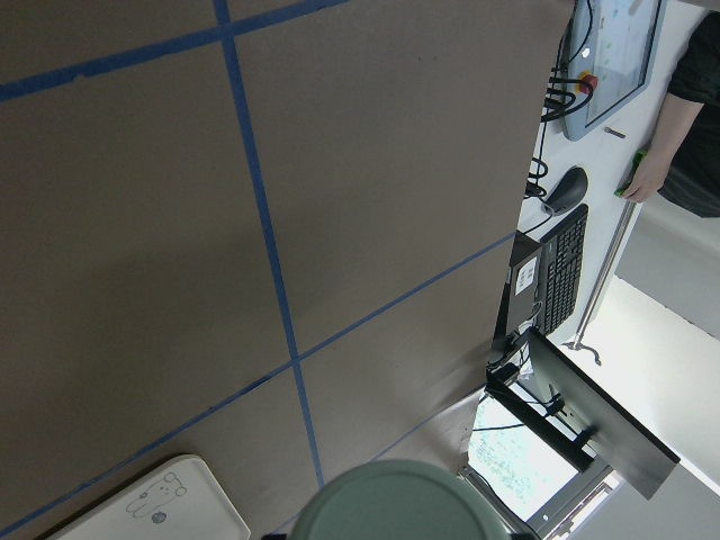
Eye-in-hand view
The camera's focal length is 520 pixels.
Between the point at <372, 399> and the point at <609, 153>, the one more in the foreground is the point at <372, 399>.
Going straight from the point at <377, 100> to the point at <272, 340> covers 11.3 inches.
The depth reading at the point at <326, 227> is 21.5 inches.
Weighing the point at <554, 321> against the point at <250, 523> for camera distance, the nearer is the point at <250, 523>.
